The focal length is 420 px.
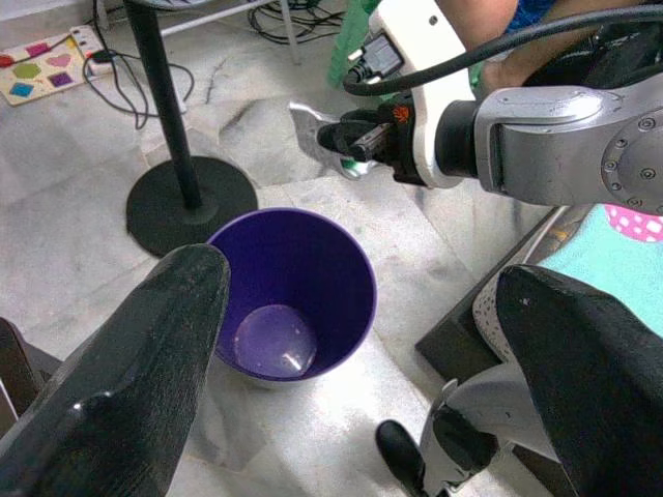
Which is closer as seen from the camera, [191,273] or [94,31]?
[191,273]

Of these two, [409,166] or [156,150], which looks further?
[156,150]

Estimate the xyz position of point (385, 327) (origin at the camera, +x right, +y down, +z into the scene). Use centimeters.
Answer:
(10.7, 16.8, 90.1)

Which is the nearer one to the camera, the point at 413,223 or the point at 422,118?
the point at 422,118

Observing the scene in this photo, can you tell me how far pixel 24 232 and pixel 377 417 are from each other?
2.634 ft

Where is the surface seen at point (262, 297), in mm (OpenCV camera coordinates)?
(-143, 97, 834)

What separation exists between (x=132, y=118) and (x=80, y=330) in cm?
52.4

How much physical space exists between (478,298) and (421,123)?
0.57m

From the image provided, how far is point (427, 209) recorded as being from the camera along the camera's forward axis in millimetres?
1078

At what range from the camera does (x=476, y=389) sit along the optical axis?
459 millimetres

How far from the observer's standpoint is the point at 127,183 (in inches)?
37.13

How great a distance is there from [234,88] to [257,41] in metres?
0.20

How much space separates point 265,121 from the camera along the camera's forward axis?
1.08 m

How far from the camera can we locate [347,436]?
78.8 centimetres

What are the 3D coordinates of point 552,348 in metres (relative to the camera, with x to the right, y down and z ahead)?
(0.041, 0.019, 0.079)

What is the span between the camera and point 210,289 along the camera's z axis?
8.6cm

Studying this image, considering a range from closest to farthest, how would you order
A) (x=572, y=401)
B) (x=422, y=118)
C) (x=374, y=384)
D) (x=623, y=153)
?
(x=572, y=401) < (x=623, y=153) < (x=422, y=118) < (x=374, y=384)

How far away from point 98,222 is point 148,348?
0.96 meters

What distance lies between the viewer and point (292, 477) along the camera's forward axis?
0.74 m

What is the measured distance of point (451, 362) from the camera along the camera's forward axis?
0.82 metres

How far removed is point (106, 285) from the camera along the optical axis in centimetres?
83.9

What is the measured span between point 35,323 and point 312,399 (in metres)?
0.54

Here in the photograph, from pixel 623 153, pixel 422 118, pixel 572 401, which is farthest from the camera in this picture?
pixel 422 118
